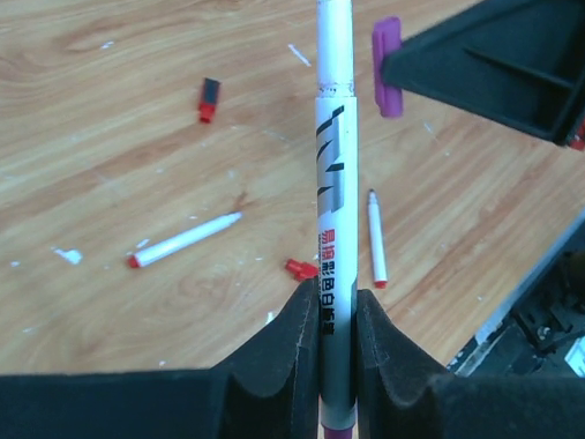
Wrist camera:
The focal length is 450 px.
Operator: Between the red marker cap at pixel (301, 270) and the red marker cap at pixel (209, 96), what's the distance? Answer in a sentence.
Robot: The estimated distance from the red marker cap at pixel (209, 96) to the red marker cap at pixel (301, 270) is 14.8 centimetres.
